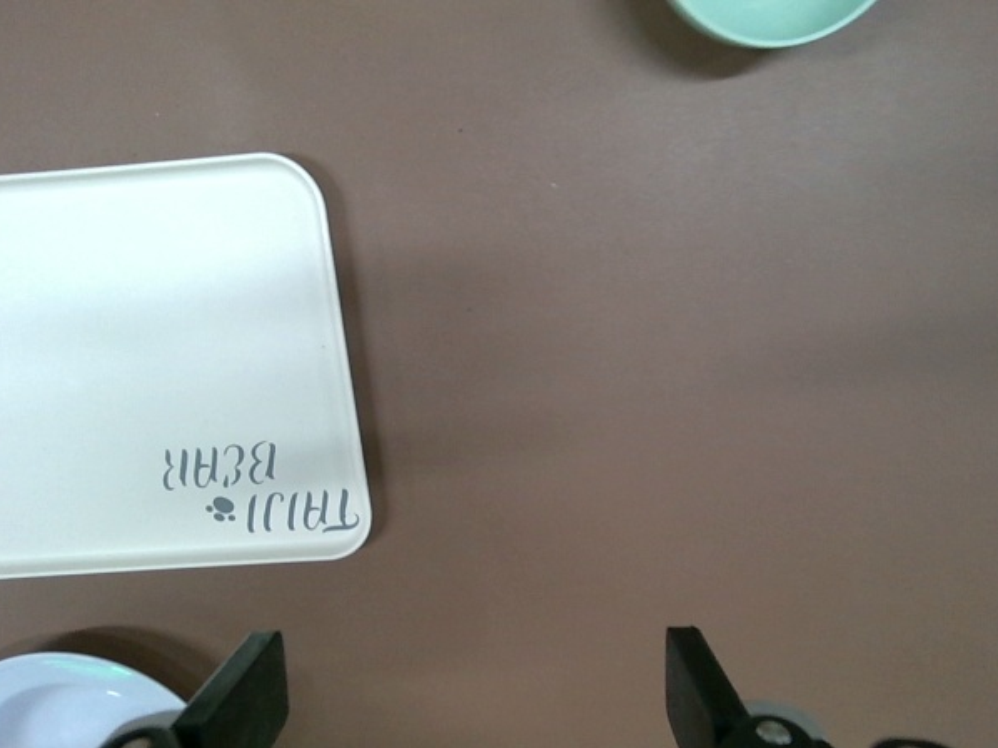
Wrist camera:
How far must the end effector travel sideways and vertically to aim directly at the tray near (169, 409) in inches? Correction is 8.7 inches to the left and 0.9 inches up.
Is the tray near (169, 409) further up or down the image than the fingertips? In the image, the tray near (169, 409) appears further up.
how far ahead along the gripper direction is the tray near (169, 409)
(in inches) 10.8 inches or so.
